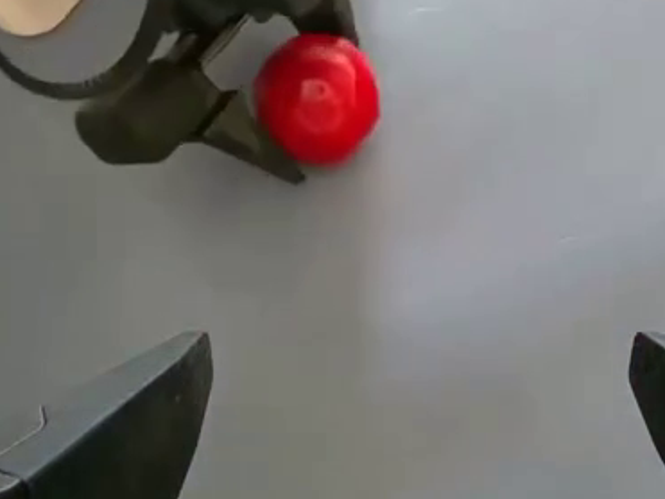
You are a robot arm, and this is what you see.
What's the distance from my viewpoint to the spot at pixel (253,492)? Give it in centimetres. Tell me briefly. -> Looks like 31 cm.
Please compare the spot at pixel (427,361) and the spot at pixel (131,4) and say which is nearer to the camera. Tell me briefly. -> Should be the spot at pixel (427,361).
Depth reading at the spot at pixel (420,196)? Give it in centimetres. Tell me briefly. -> 35 cm from the camera.
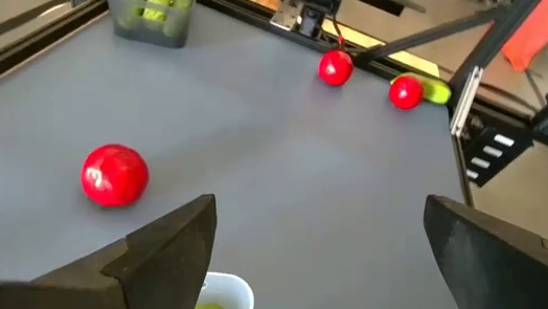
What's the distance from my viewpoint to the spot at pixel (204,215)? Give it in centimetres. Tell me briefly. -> Looks like 10 cm.
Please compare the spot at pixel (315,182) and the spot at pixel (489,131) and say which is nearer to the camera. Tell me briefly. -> Should be the spot at pixel (315,182).
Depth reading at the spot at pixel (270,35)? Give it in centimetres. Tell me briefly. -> 75 cm from the camera.
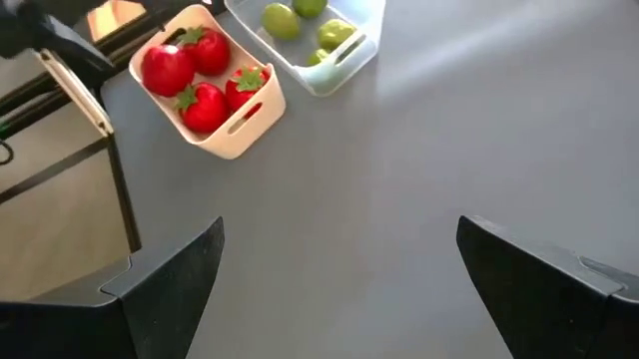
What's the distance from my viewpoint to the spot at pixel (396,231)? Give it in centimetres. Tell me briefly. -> Looks like 39 cm.
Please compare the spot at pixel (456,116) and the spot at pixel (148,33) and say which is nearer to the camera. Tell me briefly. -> Should be the spot at pixel (456,116).
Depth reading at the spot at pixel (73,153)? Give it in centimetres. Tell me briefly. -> 57 cm from the camera.
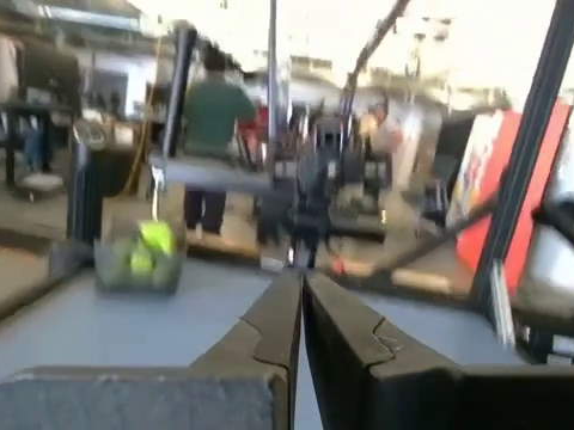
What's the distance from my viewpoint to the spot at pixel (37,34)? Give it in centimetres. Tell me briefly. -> Looks like 386 cm.
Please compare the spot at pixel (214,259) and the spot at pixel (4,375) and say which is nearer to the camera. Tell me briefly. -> Should be the spot at pixel (4,375).
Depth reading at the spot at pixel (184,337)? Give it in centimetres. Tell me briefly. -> 51 cm from the camera.
